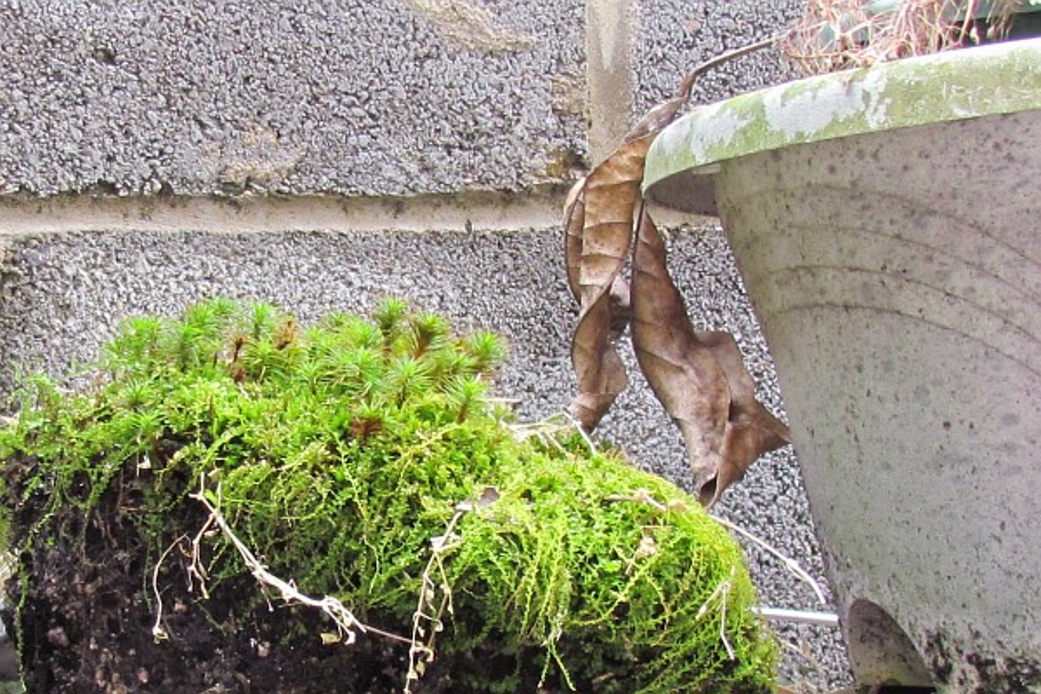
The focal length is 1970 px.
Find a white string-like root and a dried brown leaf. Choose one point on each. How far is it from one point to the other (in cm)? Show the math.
White string-like root: pixel (259, 575), depth ≈ 37.9 cm
Dried brown leaf: pixel (602, 274), depth ≈ 45.8 cm
Gap in the image plane ≈ 9.2 cm
Depth gap = 45.8 - 37.9 = 7.9 cm
Straight-line distance = √(gap in the image plane² + depth gap²) = √(9.2² + 7.9²) = 12.1 cm
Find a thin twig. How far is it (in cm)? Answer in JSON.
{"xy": [724, 59], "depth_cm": 45.6}
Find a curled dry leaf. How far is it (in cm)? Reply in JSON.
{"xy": [654, 316], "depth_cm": 45.9}
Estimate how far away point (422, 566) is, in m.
0.38
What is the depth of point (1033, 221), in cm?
35.6
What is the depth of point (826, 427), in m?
0.39
